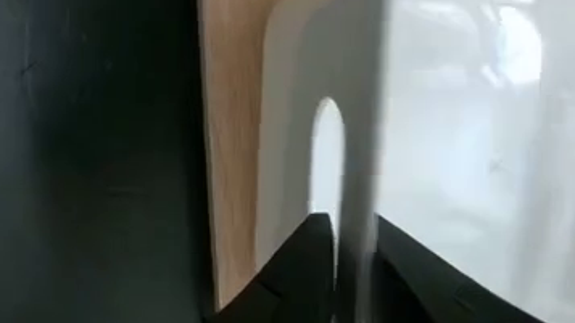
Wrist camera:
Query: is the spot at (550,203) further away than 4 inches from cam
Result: Yep.
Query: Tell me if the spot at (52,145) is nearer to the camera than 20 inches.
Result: Yep.
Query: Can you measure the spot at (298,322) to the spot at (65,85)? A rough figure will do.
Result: 6 inches.
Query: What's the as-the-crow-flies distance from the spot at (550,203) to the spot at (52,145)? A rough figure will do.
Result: 8 inches.
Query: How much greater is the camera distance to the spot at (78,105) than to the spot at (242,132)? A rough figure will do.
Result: 1 inch.
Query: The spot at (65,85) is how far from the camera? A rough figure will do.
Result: 8 inches.
